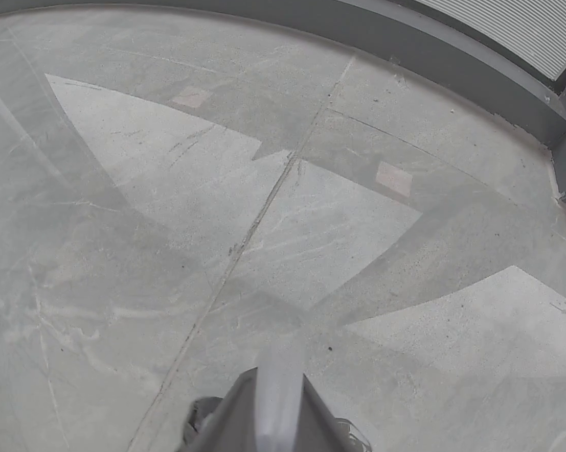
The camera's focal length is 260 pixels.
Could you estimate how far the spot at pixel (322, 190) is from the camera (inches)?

9.1 inches

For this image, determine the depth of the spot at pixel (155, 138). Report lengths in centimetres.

24.3 centimetres

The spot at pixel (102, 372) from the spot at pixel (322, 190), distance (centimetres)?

22.0 centimetres

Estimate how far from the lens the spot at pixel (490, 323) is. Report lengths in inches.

7.3 inches

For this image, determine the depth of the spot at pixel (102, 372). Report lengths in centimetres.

13.9 centimetres

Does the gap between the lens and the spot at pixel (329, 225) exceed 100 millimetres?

yep

